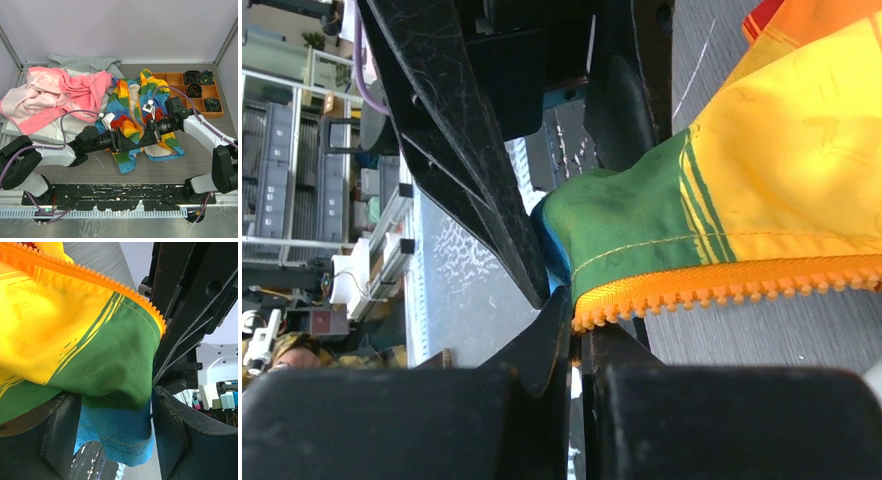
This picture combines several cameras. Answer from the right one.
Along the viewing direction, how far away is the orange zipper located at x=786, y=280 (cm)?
9.6 centimetres
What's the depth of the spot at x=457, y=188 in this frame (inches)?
6.7 inches
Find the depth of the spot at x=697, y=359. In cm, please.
27.5 centimetres
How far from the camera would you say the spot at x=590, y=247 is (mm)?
113 millimetres
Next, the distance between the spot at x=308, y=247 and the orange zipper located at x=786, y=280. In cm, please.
395.9 centimetres
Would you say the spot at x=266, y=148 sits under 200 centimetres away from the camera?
no
